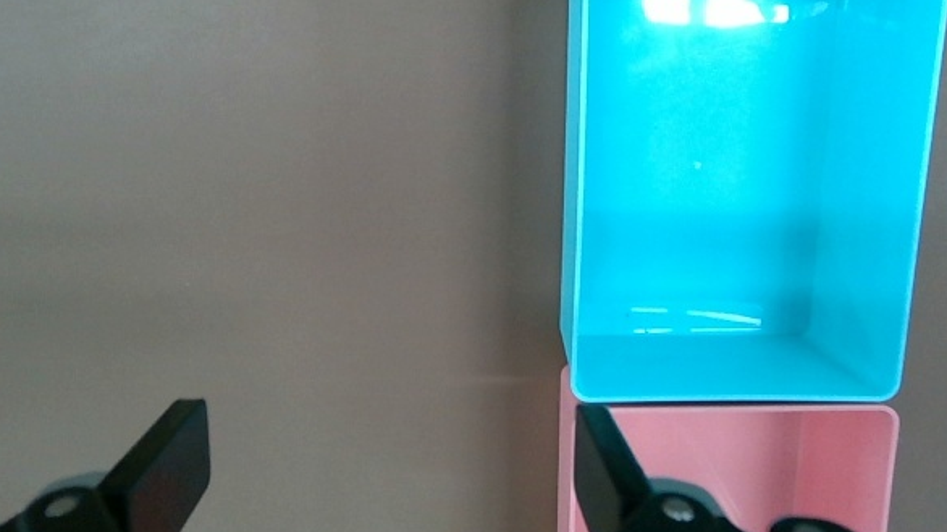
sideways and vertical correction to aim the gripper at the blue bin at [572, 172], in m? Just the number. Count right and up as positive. 0.113, 0.038
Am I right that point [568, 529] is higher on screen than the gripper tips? no
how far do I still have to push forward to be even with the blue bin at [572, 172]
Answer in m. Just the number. 0.307
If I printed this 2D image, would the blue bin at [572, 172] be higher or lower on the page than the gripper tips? higher
